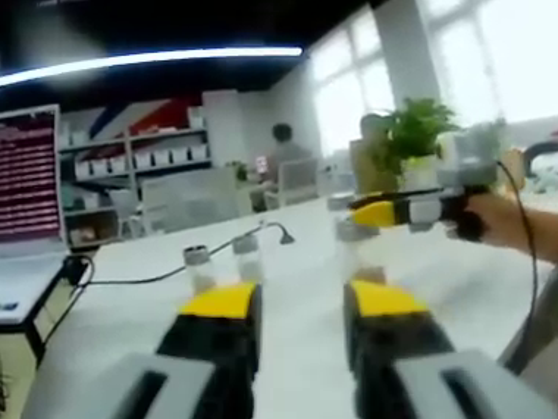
Looking through the camera, point 454,160 is about 0.3 meters away.
Compared with point 149,322, point 93,178 is farther from the lens by 4.0 meters.
The distance of point 454,61 from point 516,306 is about 2.8 meters.
